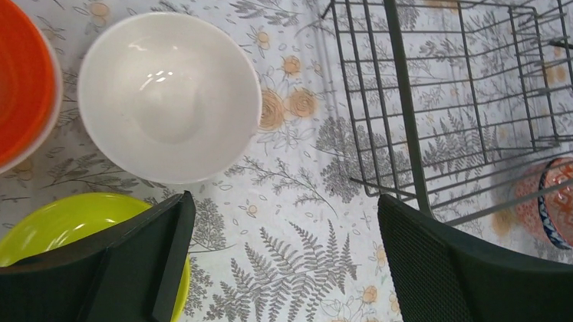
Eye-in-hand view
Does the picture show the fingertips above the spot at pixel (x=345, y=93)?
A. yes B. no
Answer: B.
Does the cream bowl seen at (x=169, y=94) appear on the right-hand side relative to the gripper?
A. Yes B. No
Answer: B.
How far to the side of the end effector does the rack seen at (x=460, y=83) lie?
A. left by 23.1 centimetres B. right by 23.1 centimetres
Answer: B.
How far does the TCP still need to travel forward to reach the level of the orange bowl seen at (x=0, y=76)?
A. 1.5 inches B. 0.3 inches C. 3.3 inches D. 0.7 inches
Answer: C.
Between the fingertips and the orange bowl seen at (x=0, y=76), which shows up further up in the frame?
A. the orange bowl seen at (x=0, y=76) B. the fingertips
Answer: A.
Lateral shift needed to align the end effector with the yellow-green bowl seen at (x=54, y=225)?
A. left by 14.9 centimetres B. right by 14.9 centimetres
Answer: A.
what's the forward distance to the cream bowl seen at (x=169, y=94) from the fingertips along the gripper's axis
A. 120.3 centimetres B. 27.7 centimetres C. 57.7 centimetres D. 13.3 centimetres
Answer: D.
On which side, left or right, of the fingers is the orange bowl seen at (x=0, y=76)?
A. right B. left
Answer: B.
